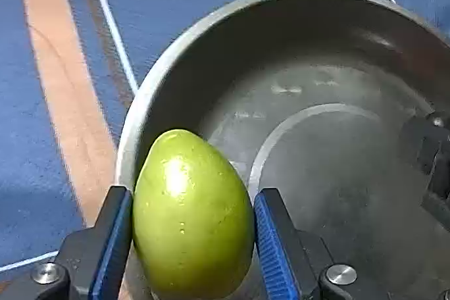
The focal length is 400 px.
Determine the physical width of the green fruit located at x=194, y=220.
0.033 metres
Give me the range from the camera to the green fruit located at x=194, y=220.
0.097 metres
